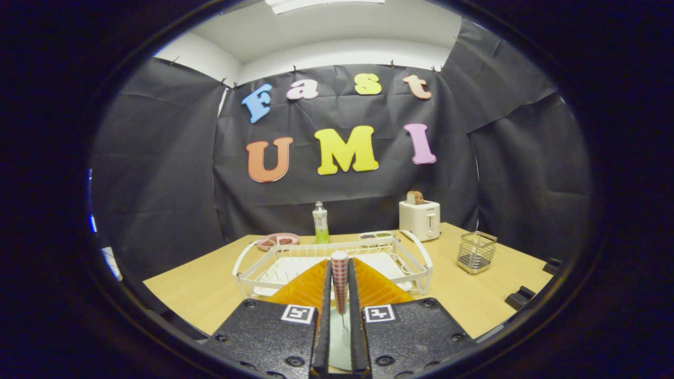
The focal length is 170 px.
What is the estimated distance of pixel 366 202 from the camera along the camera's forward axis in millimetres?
969

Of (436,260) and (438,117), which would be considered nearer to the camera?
(436,260)

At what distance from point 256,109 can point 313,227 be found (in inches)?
40.91

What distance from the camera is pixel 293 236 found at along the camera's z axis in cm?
80.4

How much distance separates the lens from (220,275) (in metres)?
0.377

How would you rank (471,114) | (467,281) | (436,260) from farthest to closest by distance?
(471,114) → (436,260) → (467,281)

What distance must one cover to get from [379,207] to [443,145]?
658 millimetres

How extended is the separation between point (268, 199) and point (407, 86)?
53.58 inches

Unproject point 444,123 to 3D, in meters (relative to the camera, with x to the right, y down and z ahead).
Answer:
(0.726, -0.568, 0.946)

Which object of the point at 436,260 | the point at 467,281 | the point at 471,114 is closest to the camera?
the point at 467,281

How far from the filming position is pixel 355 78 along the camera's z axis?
986mm

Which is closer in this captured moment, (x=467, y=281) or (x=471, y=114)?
(x=467, y=281)

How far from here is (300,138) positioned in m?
0.985

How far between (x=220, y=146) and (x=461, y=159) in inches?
67.06

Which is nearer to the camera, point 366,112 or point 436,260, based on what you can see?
point 436,260

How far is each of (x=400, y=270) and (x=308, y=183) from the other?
0.747 m

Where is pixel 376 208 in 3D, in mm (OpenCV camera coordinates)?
(201, 101, 968)

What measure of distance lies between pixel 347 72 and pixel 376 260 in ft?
4.638

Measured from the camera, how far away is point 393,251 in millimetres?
525

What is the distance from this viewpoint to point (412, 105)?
965 millimetres

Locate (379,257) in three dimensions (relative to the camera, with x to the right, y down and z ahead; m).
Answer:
(0.125, 0.244, 0.521)

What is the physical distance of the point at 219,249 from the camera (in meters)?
0.634

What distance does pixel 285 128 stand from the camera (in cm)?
98.6
